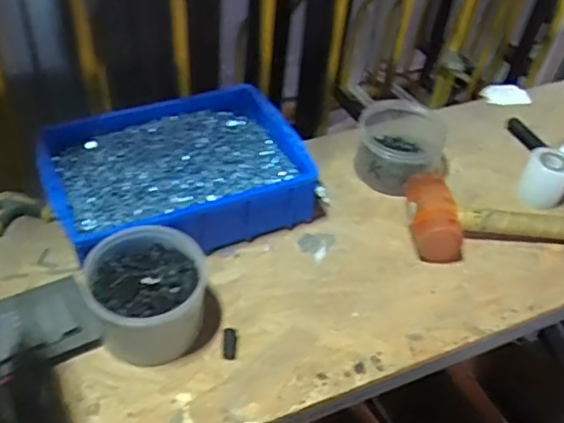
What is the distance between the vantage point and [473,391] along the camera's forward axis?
1.011 metres

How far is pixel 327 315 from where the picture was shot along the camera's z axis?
0.669 metres

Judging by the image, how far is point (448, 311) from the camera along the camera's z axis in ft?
2.240

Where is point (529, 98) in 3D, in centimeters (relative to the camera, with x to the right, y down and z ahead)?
(40.1, -18.3, 97.8)

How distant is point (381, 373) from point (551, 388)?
0.668 metres

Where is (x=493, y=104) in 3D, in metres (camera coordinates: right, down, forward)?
(0.345, -0.175, 0.985)

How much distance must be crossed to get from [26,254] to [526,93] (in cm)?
78.4

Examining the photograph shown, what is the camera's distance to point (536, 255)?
0.752 meters

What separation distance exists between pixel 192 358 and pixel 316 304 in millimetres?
152

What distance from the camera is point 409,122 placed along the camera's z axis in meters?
0.849

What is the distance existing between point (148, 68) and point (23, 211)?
0.331m

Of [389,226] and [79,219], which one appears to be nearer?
[79,219]

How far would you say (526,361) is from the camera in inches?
44.25

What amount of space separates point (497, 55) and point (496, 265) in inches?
68.54

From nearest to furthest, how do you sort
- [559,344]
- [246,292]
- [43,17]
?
[246,292]
[43,17]
[559,344]

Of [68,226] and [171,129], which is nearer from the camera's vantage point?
[68,226]

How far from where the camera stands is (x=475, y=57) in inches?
91.31

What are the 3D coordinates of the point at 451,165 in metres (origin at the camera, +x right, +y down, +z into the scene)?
(0.243, -0.065, 0.865)

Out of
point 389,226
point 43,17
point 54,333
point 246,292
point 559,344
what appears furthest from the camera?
point 559,344

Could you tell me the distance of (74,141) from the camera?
2.432 ft

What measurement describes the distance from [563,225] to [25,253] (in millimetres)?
656

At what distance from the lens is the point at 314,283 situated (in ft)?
2.303

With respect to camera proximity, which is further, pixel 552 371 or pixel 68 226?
pixel 552 371
